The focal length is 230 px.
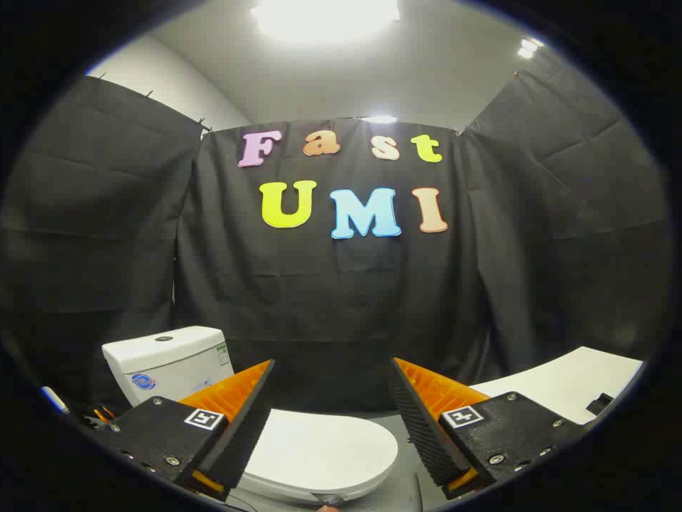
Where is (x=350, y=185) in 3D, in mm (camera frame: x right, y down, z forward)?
(54, -454, 1227)

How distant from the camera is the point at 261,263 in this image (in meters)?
1.129

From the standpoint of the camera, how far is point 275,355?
1077 mm

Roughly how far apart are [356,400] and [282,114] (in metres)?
3.377

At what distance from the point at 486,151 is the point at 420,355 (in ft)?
4.785

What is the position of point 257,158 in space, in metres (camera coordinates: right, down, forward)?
(-0.515, -0.699, 1.233)

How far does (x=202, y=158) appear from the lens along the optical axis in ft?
3.852

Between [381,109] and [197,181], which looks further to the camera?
[381,109]

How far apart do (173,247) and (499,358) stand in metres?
1.845

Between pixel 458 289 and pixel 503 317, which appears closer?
pixel 503 317

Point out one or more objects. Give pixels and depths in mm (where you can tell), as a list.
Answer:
- bright ceiling light [325, 14]
- white tank [165, 363]: 336 mm
- black cloth wall [332, 298]: 1119 mm
- lid [320, 451]

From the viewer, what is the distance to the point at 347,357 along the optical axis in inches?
42.26

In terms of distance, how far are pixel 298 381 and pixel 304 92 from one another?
310.0cm

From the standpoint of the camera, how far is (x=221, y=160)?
1.178 meters

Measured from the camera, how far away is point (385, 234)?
1171 mm

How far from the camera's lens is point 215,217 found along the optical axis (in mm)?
1128

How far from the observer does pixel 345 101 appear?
2064mm

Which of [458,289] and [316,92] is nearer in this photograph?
[458,289]
